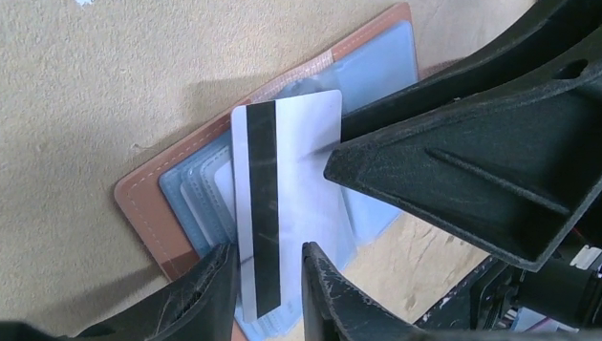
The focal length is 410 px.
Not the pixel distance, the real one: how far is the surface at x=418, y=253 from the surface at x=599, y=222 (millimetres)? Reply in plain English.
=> A string stretched from the surface at x=418, y=253 to the surface at x=599, y=222 would measure 146 millimeters.
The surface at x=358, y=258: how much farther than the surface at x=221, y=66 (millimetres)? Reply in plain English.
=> The extra depth of the surface at x=358, y=258 over the surface at x=221, y=66 is 90 millimeters.
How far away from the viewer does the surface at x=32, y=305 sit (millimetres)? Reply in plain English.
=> The surface at x=32, y=305 appears at a camera distance of 117 millimeters.
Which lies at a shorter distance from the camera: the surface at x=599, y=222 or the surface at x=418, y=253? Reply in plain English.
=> Comparing the surface at x=599, y=222 and the surface at x=418, y=253, the smaller distance from the camera belongs to the surface at x=599, y=222.
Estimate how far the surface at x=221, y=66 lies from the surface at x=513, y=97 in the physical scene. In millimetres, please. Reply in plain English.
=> The vector from the surface at x=513, y=97 to the surface at x=221, y=66 has a length of 95 millimeters.
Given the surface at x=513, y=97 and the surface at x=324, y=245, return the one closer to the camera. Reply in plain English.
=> Out of the surface at x=513, y=97 and the surface at x=324, y=245, closest to the camera is the surface at x=513, y=97.
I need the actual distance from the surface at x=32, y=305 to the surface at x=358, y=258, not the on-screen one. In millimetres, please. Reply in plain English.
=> The 3D distance between the surface at x=32, y=305 and the surface at x=358, y=258 comes to 161 millimeters.
